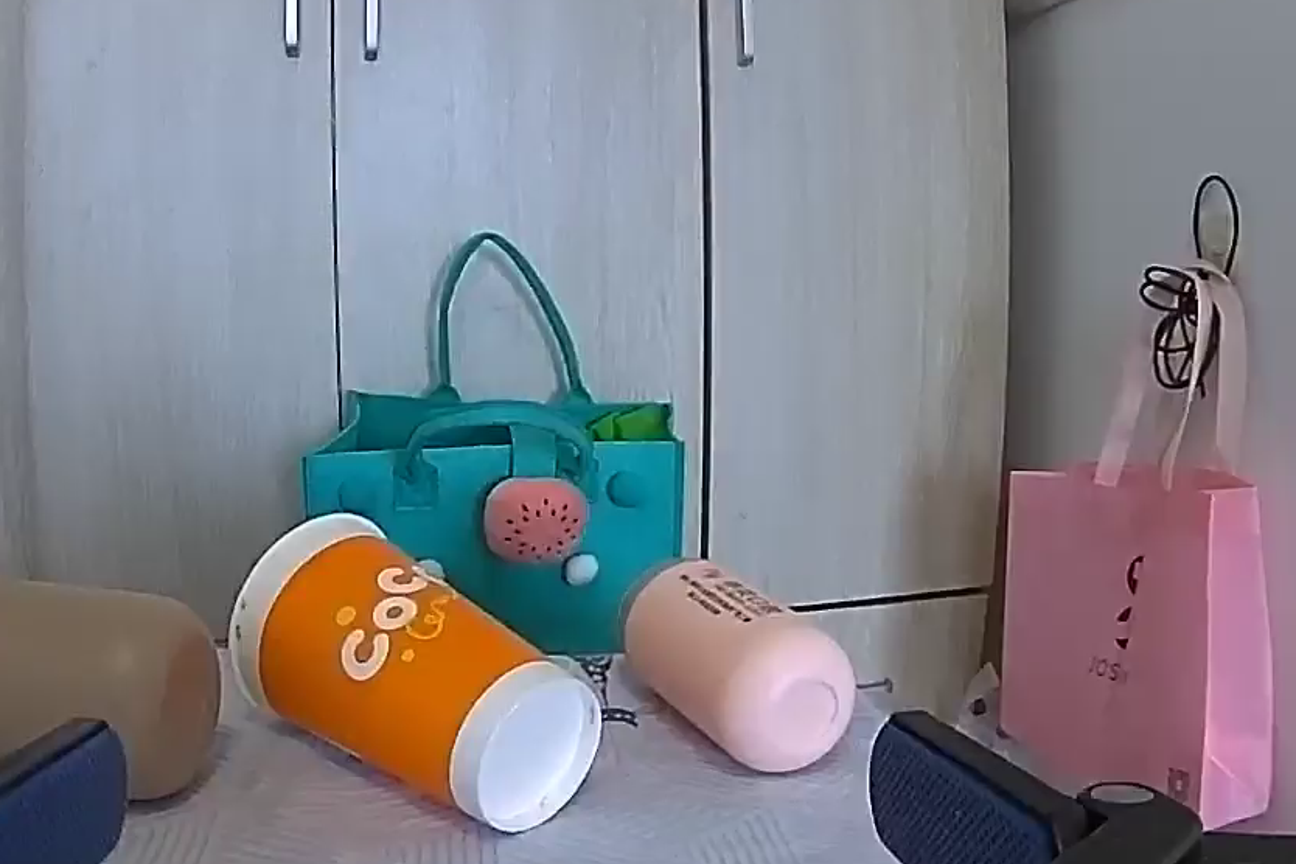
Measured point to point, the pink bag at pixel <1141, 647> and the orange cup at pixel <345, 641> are 70.8 cm apart.
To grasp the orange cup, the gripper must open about 6.7 cm.
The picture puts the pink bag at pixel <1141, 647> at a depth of 81.8 cm.
